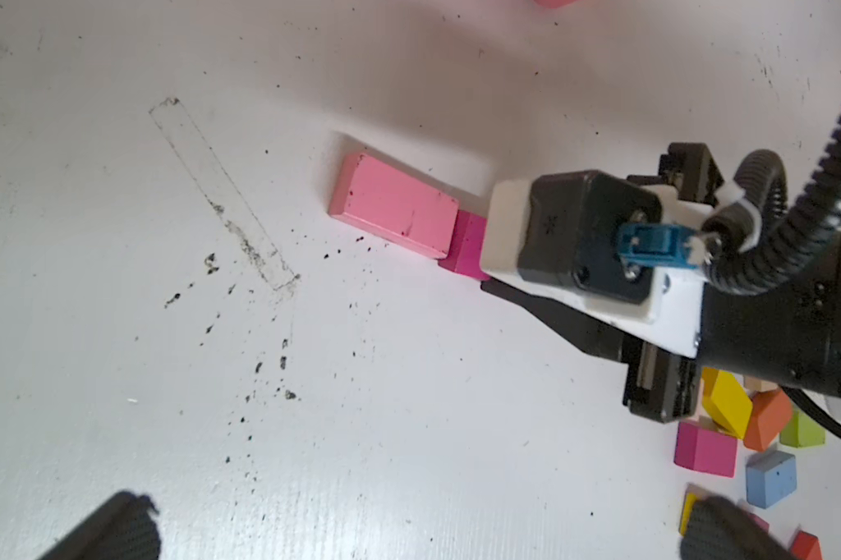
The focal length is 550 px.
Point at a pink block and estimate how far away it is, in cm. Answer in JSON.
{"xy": [396, 207], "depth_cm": 25.1}
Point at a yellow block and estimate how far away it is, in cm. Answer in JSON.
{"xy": [724, 399], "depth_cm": 41.3}
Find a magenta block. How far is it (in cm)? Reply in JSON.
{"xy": [708, 450], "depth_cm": 39.6}
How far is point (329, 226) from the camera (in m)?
0.247
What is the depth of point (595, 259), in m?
0.167
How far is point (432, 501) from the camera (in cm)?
27.3
